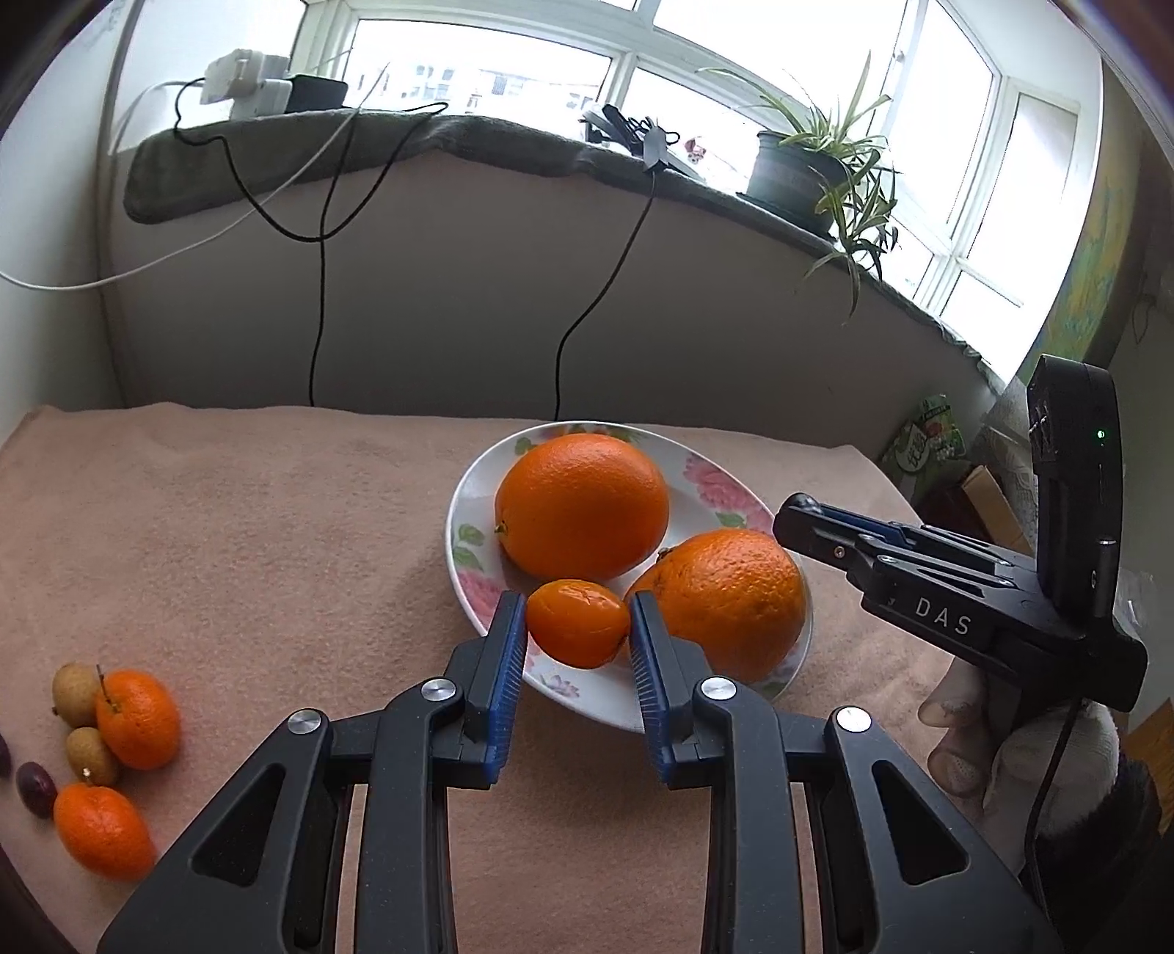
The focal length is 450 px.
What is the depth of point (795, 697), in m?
0.190
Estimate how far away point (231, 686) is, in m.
0.123
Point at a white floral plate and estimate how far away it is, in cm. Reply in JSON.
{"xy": [706, 498], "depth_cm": 25.6}
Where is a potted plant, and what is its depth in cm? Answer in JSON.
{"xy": [845, 173], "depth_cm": 31.3}
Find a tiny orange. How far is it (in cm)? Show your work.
Position in the image: (577, 621)
Endpoints: (529, 598), (622, 644)
Size in pixels = √((622 - 529)² + (644 - 598)²) = 104 px
Physical size ≈ 2.7 cm
Depth = focal length × physical size / size in pixels = 450 × 2.7 / 104 = 11.7 cm
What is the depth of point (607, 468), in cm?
17.6
